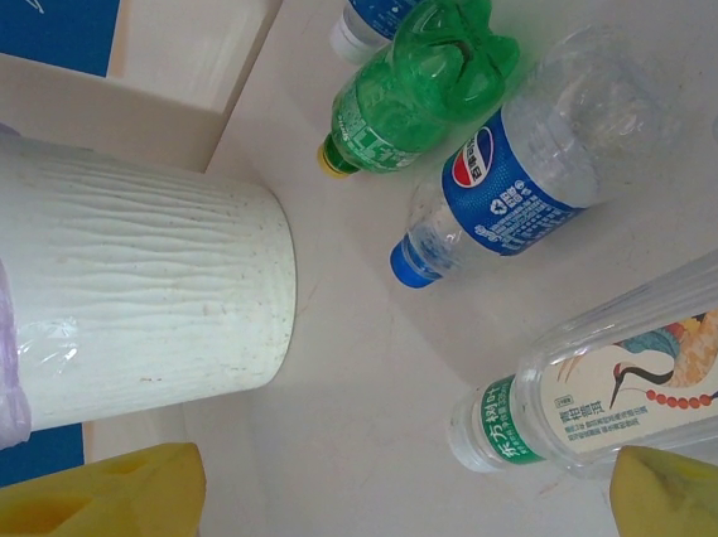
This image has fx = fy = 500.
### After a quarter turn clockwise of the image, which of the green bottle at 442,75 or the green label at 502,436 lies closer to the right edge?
the green bottle

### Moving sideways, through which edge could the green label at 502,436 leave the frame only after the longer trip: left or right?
left

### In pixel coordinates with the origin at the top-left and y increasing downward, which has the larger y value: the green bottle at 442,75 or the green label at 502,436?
the green label

